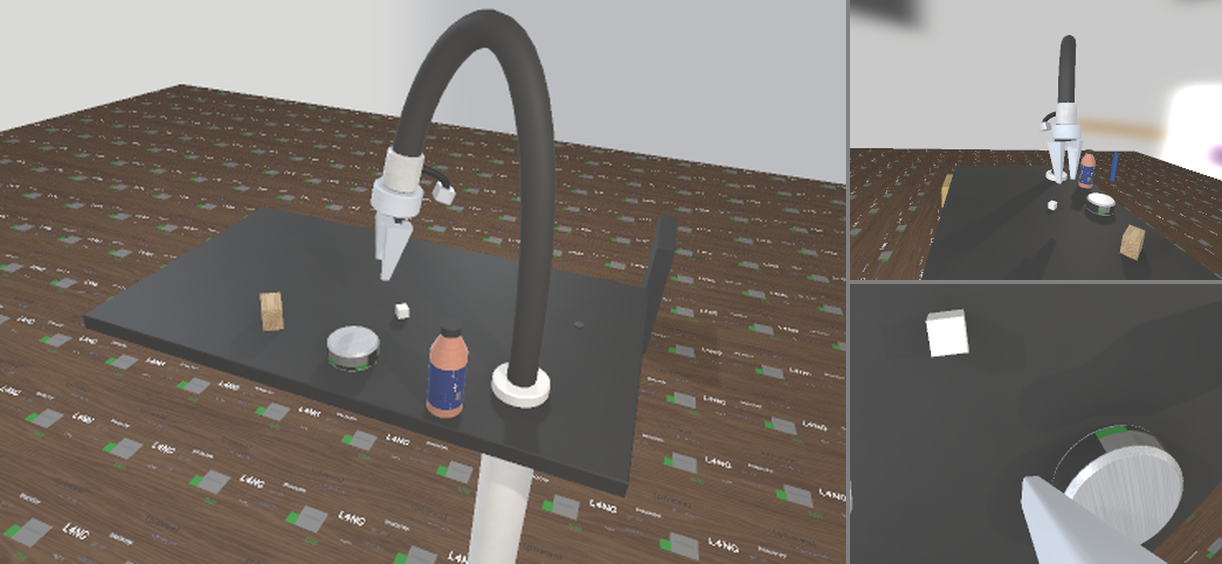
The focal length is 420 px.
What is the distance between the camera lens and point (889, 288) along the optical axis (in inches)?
8.14

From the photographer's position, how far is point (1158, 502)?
261 mm

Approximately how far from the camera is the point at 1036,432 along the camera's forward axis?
0.263 m

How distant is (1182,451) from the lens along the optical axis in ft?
0.954

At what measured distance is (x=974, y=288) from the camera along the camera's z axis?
0.708 feet

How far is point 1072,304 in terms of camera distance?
0.229 meters

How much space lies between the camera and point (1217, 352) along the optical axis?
260 mm
